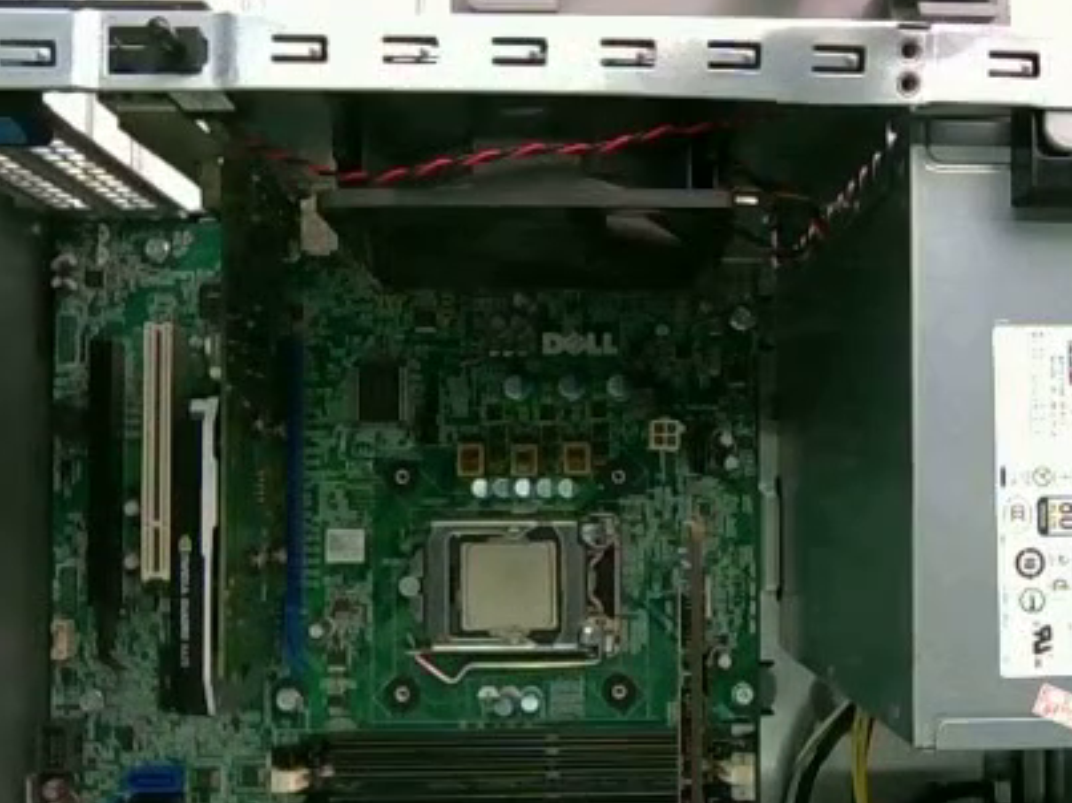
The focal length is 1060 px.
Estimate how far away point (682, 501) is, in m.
0.37
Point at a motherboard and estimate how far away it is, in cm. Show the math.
Location: (376, 527)
Endpoints: (54, 563), (759, 587)
Size in pixels = √((759 - 54)² + (587 - 563)²) = 705 px
True size ≈ 24.2 cm
Distance = focal length · true size / size in pixels = 1060 · 24.2 / 705 = 36.4 cm
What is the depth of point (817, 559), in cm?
32.3
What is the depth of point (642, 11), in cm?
38.2
